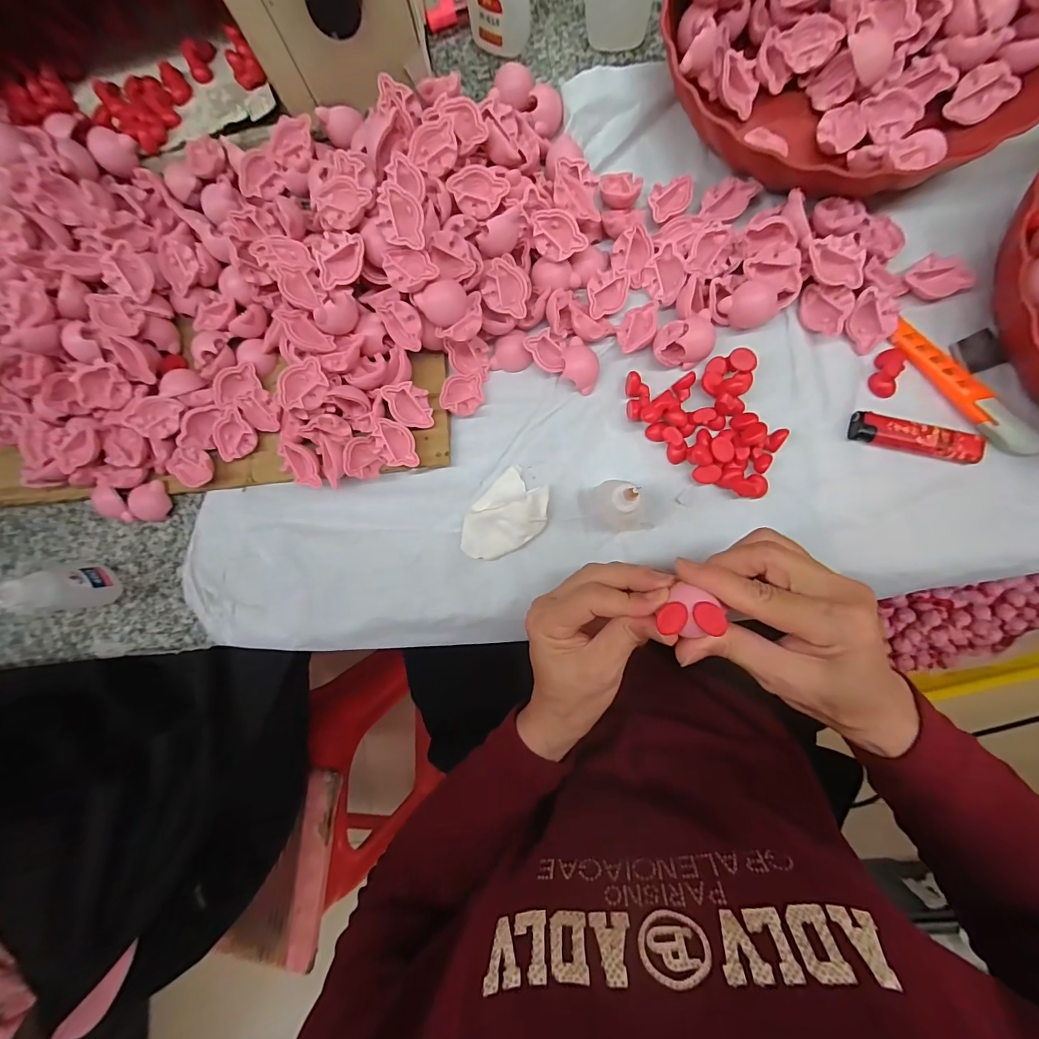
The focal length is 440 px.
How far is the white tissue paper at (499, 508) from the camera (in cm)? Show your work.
Edges: (546, 485), (476, 560)
Actual size ≈ 7.0 cm
Apparent size = sqrt((546 - 476)^2 + (560 - 485)^2) = 103 px
Distance = focal length * actual size / apparent size = 440 * 7.0 / 103 = 29.9 cm
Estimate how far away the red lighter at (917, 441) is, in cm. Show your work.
Edges: (849, 423), (984, 452)
Actual size ≈ 8.9 cm
Apparent size = sqrt((984 - 849)^2 + (452 - 423)^2) = 138 px
Distance = focal length * actual size / apparent size = 440 * 8.9 / 138 = 28.4 cm
